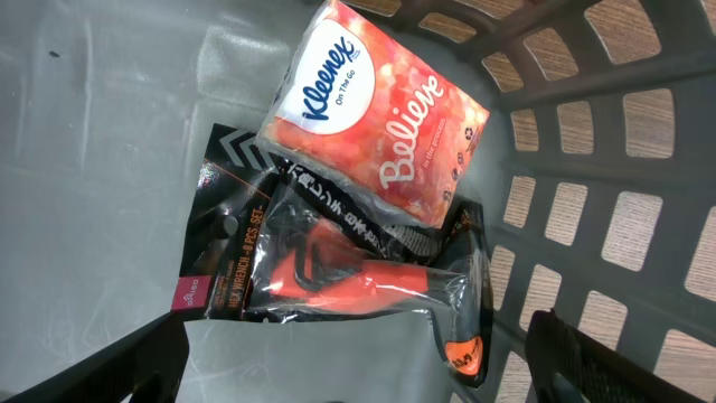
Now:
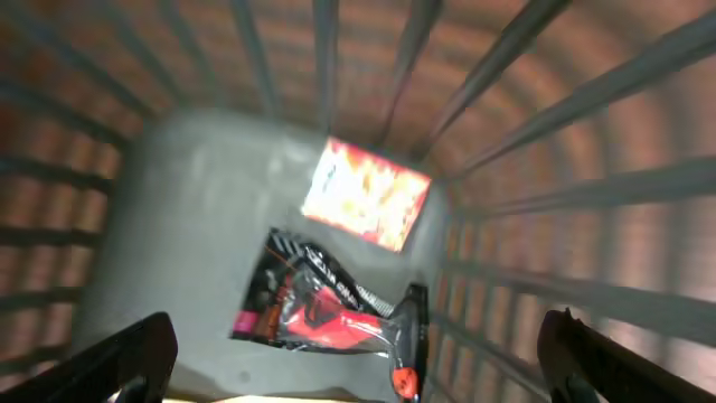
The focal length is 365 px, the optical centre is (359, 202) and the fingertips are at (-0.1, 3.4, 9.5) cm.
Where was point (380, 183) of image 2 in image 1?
[422, 102]
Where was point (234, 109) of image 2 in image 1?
out of view
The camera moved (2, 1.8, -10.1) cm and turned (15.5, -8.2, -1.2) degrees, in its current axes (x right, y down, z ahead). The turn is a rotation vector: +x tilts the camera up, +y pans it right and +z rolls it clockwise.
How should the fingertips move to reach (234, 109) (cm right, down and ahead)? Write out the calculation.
Same point in image 1: out of view, so can't triangulate
Estimated depth ~ 23.7 cm
Right of the camera = (x - centre x) * depth / focal length = (234 - 359) * 23.7 / 365 = -8.1 cm
Down from the camera = (y - centre y) * depth / focal length = (109 - 202) * 23.7 / 365 = -6.0 cm
Offset = (right, down, depth) - fingertips = (-8.1, -6.0, 23.7) - (-0.1, 3.4, 9.5) = (-8.0, -9.4, 14.2) cm
Between the fingers? no
